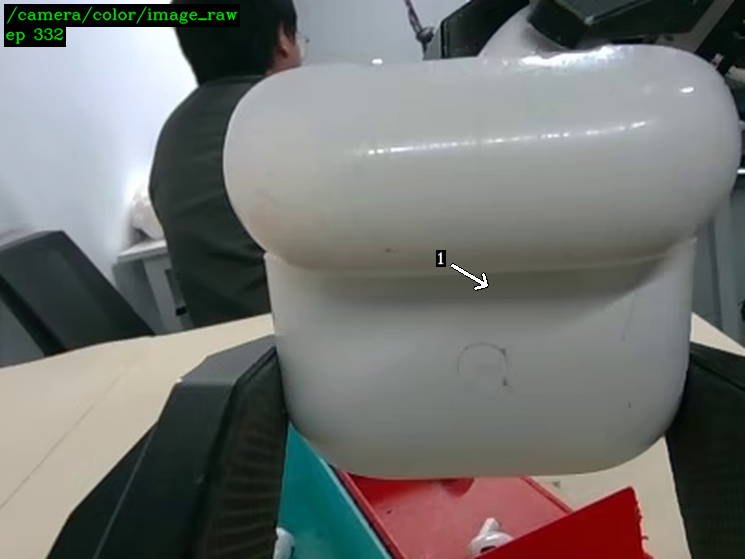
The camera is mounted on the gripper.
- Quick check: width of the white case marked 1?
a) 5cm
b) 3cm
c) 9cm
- a)
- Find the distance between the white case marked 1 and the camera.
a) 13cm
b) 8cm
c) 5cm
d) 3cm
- b)
